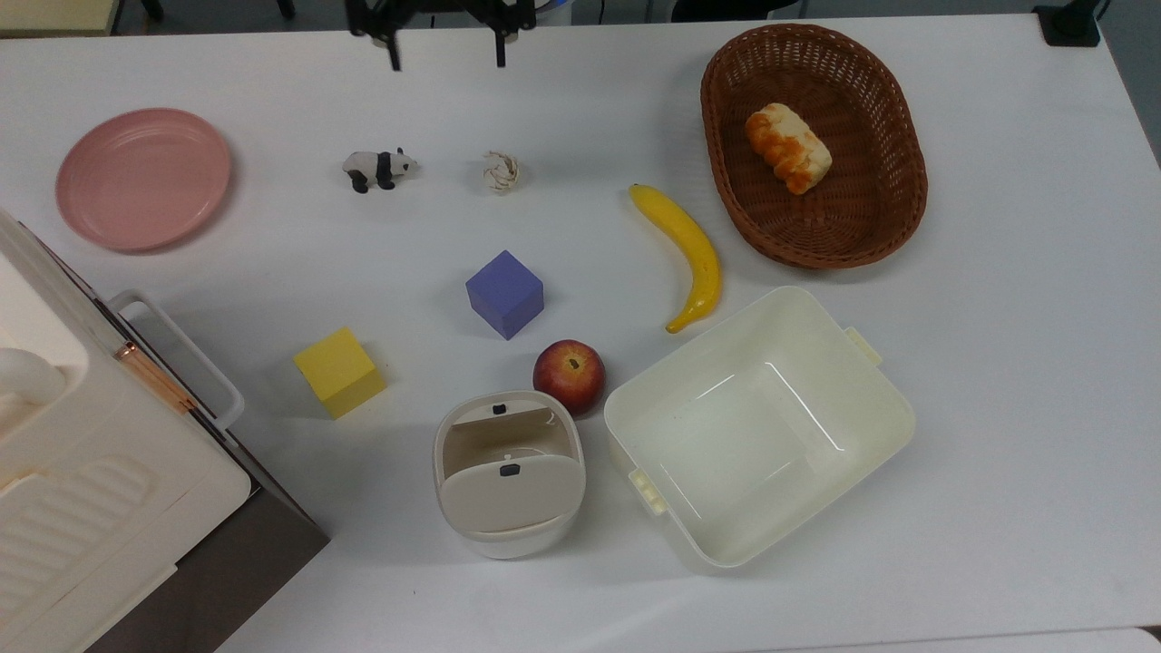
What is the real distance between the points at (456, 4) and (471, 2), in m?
0.011
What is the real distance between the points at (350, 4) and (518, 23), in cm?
12.9
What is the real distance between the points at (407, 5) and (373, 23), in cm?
4.2
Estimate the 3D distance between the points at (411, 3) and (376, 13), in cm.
5.0
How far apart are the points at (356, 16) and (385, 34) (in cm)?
2.8
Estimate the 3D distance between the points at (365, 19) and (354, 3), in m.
0.018
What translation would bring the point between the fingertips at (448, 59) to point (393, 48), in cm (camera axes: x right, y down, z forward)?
-4.0, 0.2, -3.4
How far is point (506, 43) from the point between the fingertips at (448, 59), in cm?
5.6
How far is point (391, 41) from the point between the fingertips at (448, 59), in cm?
5.7
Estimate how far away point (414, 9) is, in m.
0.618
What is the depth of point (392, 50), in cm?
66.3
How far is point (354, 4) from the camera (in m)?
0.614
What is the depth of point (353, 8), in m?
0.617
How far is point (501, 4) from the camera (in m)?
0.653
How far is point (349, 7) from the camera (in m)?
0.616
